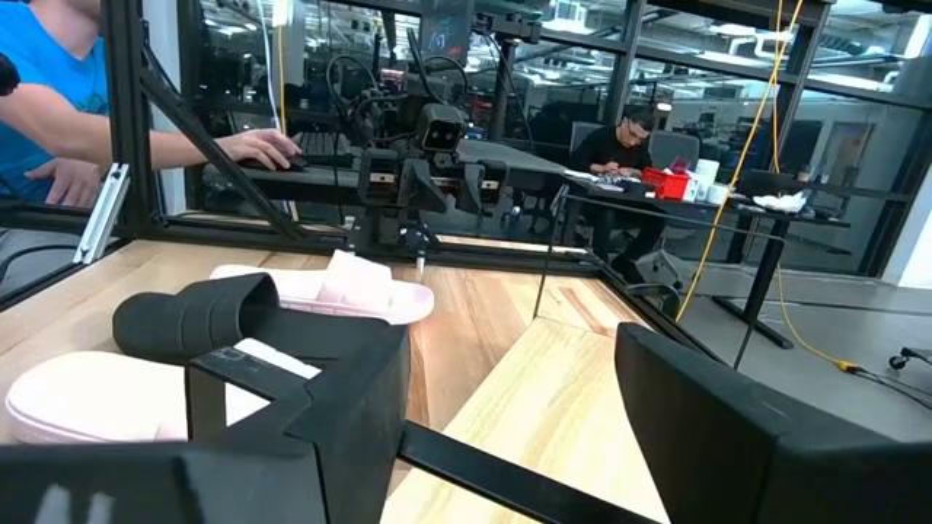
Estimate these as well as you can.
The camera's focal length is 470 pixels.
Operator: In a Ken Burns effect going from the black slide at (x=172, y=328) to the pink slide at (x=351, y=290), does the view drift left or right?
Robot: right
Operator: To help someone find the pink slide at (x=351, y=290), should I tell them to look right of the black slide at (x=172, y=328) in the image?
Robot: yes
